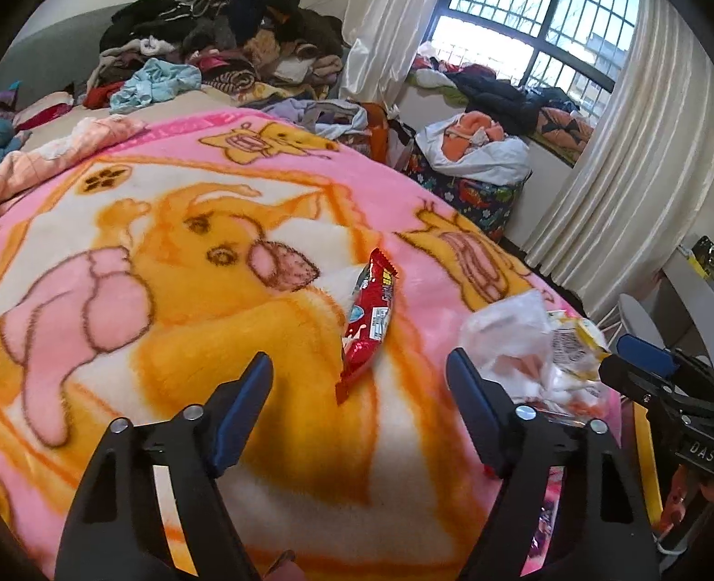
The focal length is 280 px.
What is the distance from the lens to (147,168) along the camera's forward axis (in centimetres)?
27.0

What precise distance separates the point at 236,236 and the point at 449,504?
0.799 ft

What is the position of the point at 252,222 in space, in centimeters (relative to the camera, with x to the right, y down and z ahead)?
(-9.2, -6.0, 23.2)

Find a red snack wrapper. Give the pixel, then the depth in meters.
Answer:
(371,311), 0.164 meters

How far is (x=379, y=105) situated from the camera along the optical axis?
132.8cm

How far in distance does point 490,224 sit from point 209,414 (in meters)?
1.177

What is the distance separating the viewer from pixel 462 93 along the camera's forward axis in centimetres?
116.1

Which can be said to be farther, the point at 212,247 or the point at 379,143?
the point at 379,143

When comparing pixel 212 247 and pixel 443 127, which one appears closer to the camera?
pixel 212 247

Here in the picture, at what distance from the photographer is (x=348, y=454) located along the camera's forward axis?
0.405 ft

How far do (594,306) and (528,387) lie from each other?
143.8 centimetres

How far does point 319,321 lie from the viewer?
165 mm

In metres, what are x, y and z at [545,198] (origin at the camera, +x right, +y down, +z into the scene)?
(0.945, -0.458, 1.118)

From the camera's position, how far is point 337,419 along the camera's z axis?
13.3 centimetres

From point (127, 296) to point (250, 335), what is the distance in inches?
4.10

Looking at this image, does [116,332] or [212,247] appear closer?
[116,332]

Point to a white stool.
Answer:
[639, 316]

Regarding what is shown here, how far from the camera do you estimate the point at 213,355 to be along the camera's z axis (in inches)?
5.09

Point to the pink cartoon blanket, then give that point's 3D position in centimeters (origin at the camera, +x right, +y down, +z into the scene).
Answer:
[183, 343], at (-9.3, 2.9, 12.9)

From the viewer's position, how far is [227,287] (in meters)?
0.178
